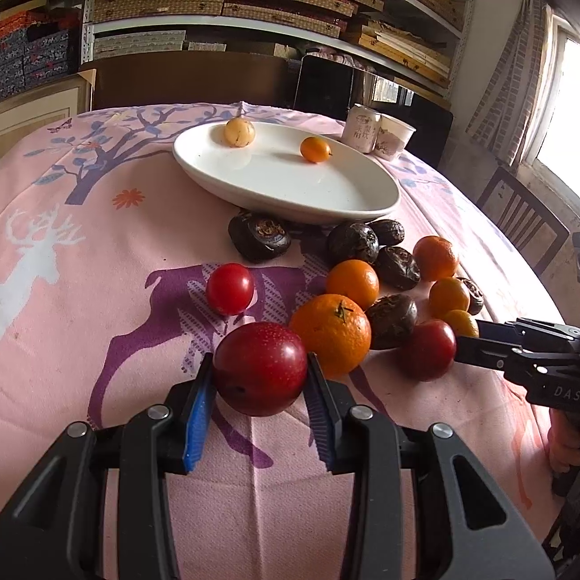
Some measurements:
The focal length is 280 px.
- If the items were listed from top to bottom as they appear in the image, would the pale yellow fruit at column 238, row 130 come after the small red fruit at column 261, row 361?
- No.
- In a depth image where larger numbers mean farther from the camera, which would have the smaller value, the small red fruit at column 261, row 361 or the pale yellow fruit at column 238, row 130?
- The small red fruit.
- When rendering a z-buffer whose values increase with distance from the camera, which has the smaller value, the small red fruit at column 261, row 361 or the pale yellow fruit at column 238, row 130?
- The small red fruit.
